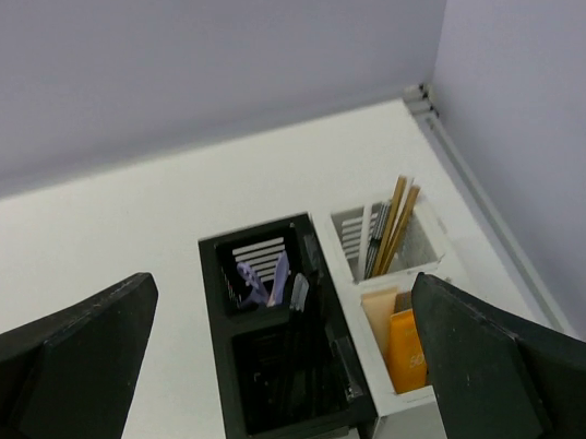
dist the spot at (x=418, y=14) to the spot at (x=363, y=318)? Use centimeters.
~46.5 cm
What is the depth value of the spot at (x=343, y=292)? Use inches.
~13.8 in
